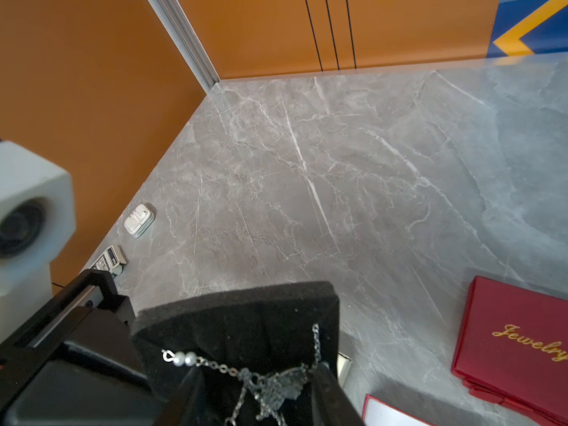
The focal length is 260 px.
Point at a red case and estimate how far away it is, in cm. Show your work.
Location: (513, 371)
Edges: (524, 414), (557, 298)
Size in pixels = sqrt((557 - 524)^2 + (414 - 298)^2) = 121 px
True size ≈ 9.1 cm
Depth = focal length * true size / size in pixels = 260 * 9.1 / 121 = 19.6 cm
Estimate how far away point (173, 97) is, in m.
0.686
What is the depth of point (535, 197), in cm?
27.4
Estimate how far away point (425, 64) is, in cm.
42.6
